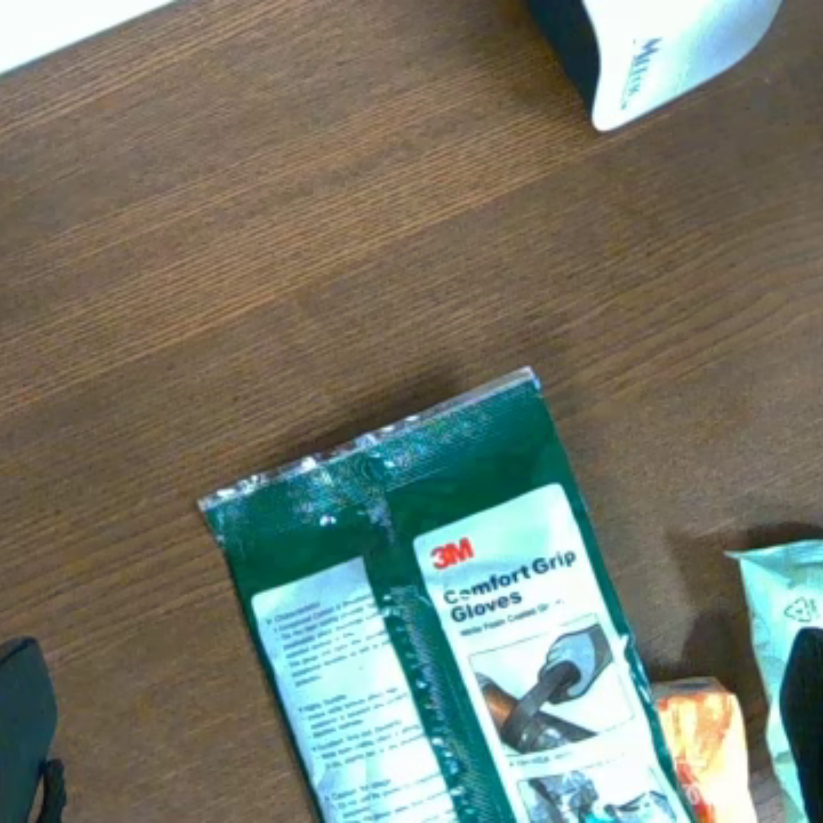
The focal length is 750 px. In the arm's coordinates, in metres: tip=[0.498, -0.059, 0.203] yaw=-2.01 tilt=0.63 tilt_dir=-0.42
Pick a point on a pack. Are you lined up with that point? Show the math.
Pack: at (449, 654)
Spot straight below the gripper: (427, 587)
Error right in the image ≈ 0.008 m
Error up in the image ≈ -0.024 m
Image right, in the arm's axes = (cos(yaw), sin(yaw)) = (cos(-2.01), sin(-2.01)) = (-0.425, -0.905)
Image up, in the arm's axes = (-sin(yaw), cos(yaw)) = (0.905, -0.425)
Move = error right * image right + error up * image up = 0.008 * (-0.425, -0.905) + (-0.024) * (0.905, -0.425) = (-0.025, 0.003) m
Target = tip + move = (0.498, -0.059) + (-0.025, 0.003) = (0.473, -0.056) m
Distance to move = sqrt((-0.025)^2 + 0.003^2) = 0.025 m
Lined up (within 0.02 m)? 0.025 >= 0.02, so no
